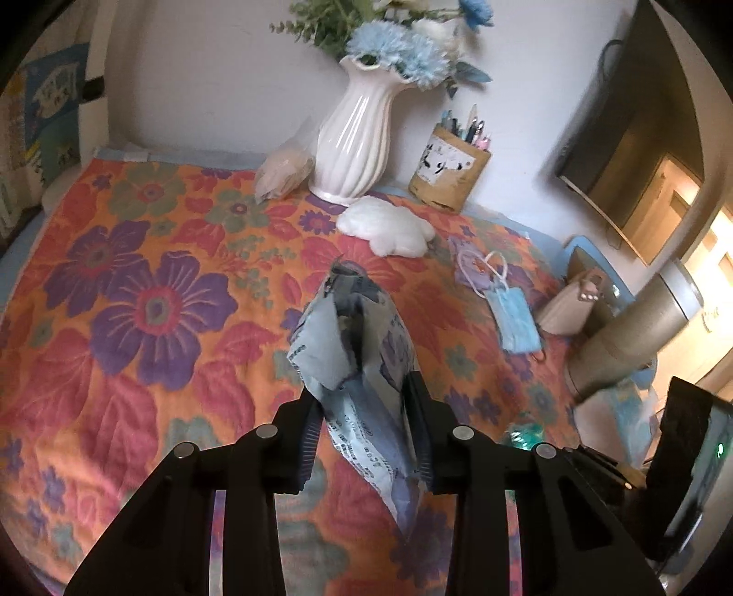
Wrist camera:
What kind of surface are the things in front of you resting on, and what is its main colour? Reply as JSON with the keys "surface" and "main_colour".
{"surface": "cloth-covered table", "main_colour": "orange"}
How big is the white cloud-shaped plush at (387, 225) along its longest side, in cm? Just the number.
8.7
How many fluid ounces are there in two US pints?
Two US pints contain 32 US fluid ounces.
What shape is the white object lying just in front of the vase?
Puffy, like a cloud
If you measured straight from the purple mask at (477, 266) to the pen holder at (451, 174) with a ruler, what would you get, in cm? Just the number.
15.4
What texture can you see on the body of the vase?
Curving vertical ridges
